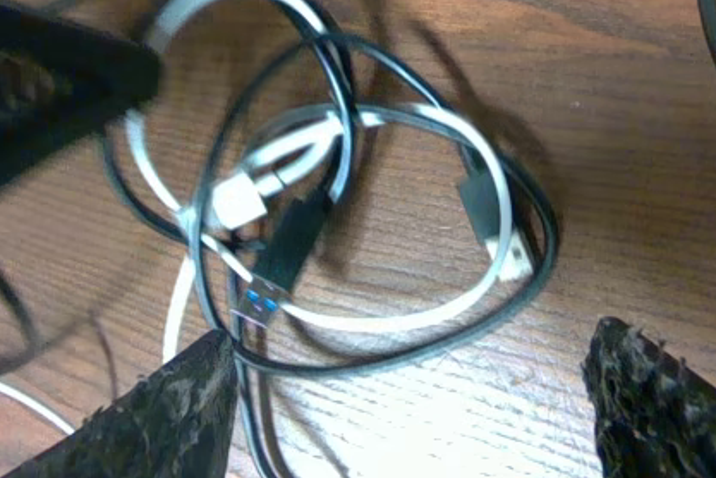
sensor-to-plug at (x=280, y=260) distance (inches): 7
left or right from the gripper to the plug at (x=280, y=260): left
